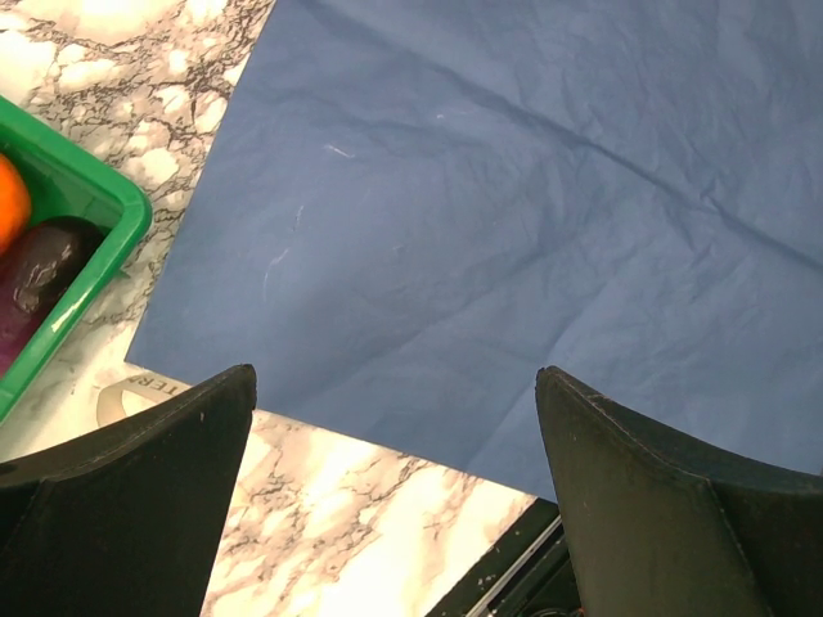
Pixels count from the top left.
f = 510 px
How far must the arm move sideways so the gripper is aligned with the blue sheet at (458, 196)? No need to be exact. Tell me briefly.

For the blue sheet at (458, 196): 0.04 m right.

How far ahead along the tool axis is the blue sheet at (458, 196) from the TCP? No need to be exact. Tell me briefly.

0.22 m from the fingertips.

